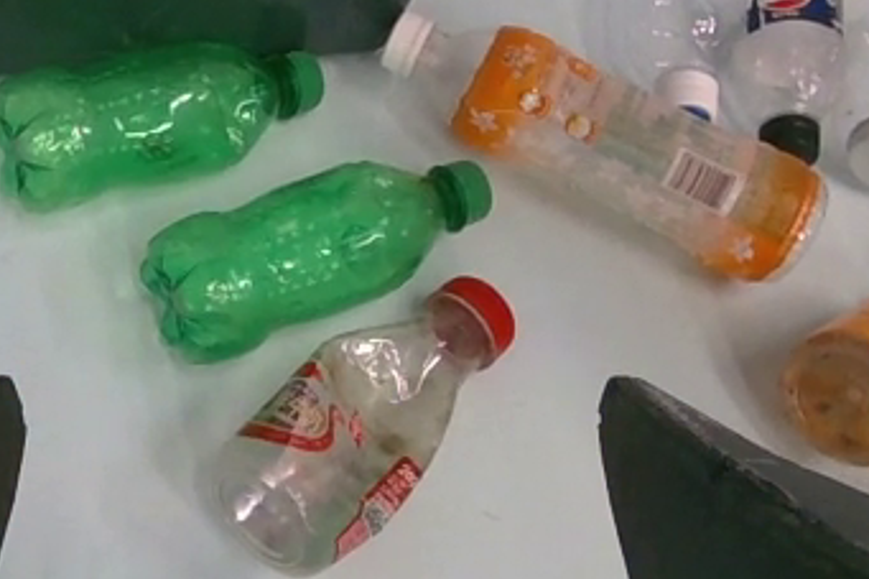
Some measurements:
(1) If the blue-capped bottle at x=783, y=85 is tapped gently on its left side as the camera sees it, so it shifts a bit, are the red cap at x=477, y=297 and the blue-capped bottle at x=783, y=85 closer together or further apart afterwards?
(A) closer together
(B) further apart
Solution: (B) further apart
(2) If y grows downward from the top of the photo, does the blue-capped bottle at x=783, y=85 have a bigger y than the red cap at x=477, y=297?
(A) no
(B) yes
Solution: (A) no
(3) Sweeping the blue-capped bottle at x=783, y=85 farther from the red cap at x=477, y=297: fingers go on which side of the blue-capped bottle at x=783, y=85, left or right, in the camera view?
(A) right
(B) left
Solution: (B) left
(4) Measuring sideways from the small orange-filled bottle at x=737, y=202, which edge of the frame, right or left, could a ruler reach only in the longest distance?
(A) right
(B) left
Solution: (B) left
